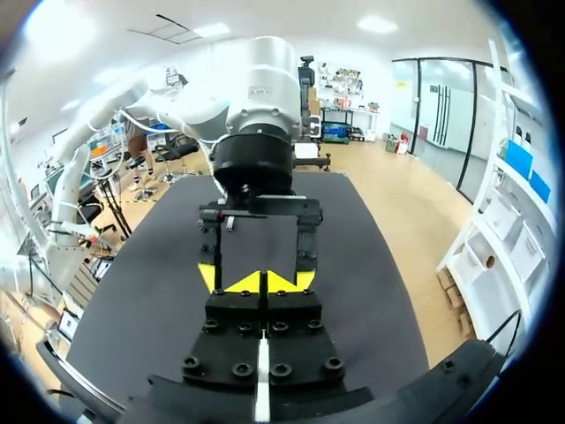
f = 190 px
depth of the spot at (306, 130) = 2.14 meters.
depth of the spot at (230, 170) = 0.14 meters.
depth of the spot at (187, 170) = 2.55 meters.
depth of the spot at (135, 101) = 0.38 meters.
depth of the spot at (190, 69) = 3.00 meters.
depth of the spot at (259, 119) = 0.19 meters.
